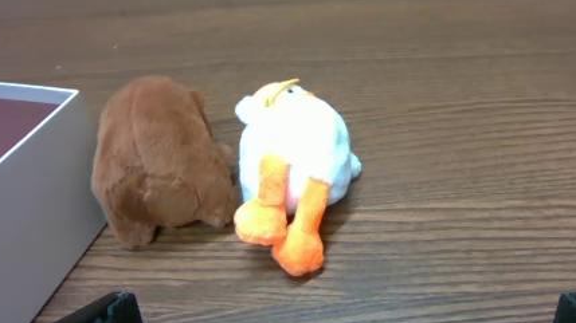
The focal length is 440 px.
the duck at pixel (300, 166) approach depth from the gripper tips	0.167 meters
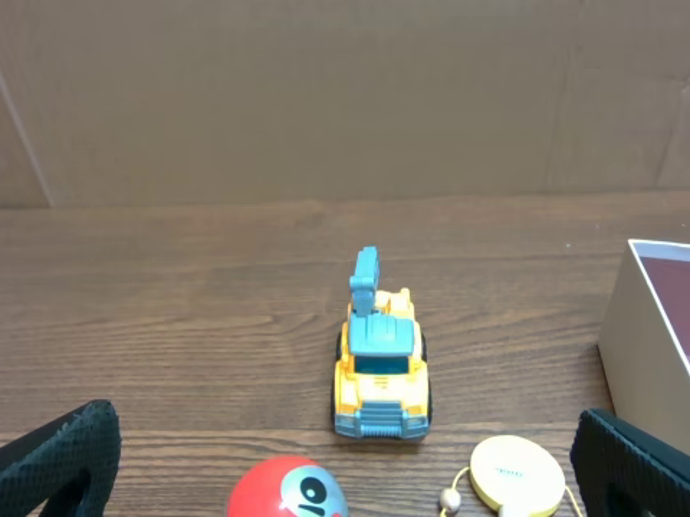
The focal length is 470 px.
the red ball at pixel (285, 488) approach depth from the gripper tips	0.068 meters
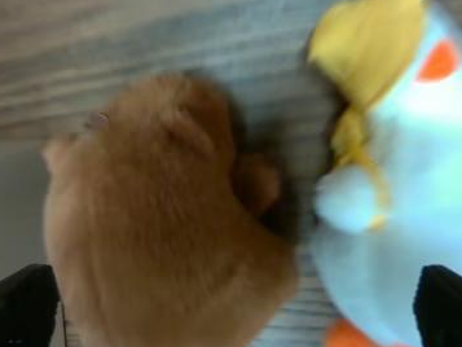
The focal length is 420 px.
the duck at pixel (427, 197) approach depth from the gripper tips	0.040 meters
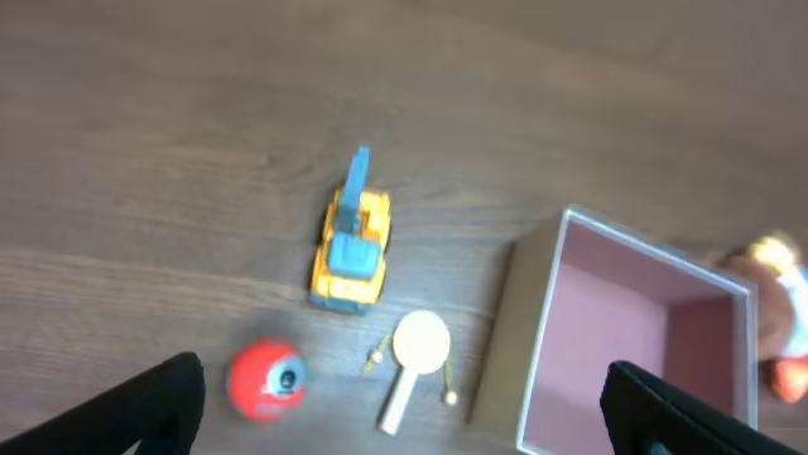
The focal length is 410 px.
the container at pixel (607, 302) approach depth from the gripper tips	0.284 meters
